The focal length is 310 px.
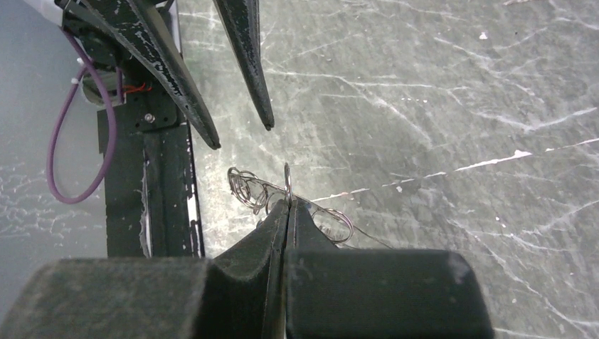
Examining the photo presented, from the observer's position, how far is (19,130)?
1.448 ft

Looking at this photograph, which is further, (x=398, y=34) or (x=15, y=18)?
(x=15, y=18)

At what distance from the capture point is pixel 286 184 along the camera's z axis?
387 millimetres

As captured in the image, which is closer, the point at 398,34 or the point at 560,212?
the point at 560,212

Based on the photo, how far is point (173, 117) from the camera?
42.4 cm

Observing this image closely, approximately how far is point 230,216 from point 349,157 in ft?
0.558

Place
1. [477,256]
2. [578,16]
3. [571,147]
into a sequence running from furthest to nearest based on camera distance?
1. [578,16]
2. [571,147]
3. [477,256]

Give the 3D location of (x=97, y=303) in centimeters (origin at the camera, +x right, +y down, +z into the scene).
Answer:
(-2.0, 1.3, 3.1)

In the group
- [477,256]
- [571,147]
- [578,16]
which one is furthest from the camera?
[578,16]

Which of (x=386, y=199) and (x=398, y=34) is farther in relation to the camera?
(x=398, y=34)

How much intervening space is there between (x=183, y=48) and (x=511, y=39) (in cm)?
47.6

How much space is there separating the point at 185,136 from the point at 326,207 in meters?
0.214

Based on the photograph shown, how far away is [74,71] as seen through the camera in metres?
0.459

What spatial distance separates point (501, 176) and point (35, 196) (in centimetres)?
60.9

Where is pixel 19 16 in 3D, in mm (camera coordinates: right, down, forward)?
(-445, -244, 493)

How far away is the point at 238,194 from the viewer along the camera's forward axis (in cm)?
39.6

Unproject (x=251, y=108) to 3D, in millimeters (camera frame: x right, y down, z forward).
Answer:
(-67, -84, 429)

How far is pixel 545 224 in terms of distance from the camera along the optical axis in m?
0.364

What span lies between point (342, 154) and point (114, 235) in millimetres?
309

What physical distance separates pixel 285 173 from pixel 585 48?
450 millimetres

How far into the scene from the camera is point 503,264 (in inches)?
14.05

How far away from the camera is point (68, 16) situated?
312 millimetres

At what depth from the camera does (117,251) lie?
0.387m
